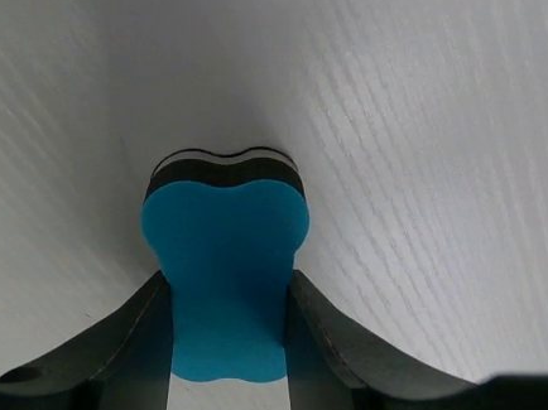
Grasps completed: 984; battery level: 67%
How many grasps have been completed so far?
984 grasps have been completed.

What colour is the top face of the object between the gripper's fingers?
blue

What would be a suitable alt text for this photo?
A blue board eraser sits between two dark gripper fingers above a pale, grained surface.

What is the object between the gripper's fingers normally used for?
wiping a whiteboard clean

